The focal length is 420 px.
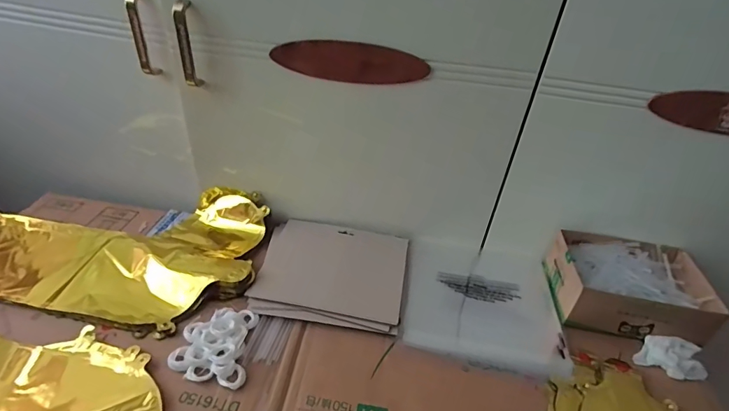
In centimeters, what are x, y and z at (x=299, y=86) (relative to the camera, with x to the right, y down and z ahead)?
(-9.9, -18.1, 63.6)

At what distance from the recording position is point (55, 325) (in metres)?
0.50

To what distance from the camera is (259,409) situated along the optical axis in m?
0.44

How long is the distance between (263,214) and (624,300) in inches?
20.30

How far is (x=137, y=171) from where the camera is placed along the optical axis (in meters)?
0.93

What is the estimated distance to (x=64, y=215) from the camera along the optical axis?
670 mm

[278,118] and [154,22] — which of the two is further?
[278,118]

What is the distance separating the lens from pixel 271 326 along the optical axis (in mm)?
523

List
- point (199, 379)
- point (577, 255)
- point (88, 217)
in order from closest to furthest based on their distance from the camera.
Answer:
point (199, 379)
point (577, 255)
point (88, 217)

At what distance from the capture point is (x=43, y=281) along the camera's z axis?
21.51 inches

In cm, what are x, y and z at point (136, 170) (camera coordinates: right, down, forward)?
(-50.8, -7.8, 93.2)

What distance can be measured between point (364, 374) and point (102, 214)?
494 millimetres

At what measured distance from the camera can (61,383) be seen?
0.45 meters

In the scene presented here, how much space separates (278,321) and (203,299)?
102 millimetres

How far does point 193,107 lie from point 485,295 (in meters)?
0.49

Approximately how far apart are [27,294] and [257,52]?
1.410ft

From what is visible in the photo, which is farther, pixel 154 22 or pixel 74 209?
pixel 74 209

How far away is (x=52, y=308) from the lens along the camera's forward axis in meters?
0.51

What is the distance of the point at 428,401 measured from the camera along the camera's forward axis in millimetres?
465

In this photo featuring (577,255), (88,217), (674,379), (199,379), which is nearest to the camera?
(199,379)

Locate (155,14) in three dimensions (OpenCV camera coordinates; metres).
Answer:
(-0.266, -0.243, 0.532)

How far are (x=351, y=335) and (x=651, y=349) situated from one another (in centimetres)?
38.9

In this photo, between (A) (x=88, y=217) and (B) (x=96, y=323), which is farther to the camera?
(A) (x=88, y=217)
